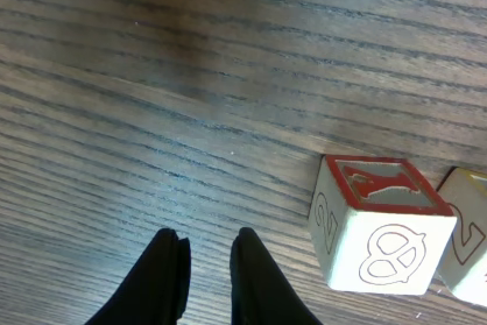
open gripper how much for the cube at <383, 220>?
4.3 centimetres

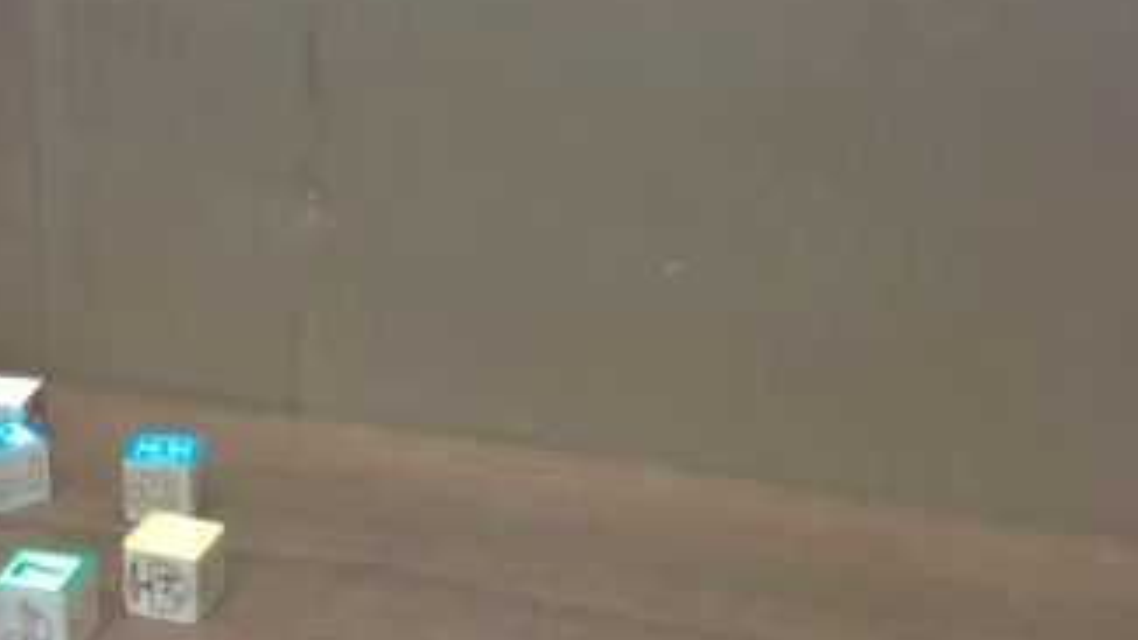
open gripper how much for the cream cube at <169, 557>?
3.7 centimetres

